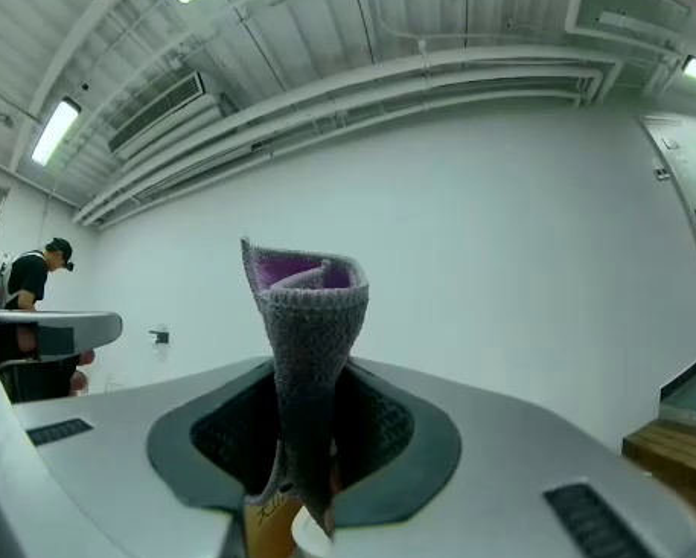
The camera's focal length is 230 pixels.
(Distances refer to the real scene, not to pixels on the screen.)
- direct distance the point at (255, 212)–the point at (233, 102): 0.95 meters
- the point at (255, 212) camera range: 1.62 meters
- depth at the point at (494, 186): 1.29 meters
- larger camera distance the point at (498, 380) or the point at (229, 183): The point at (229, 183)
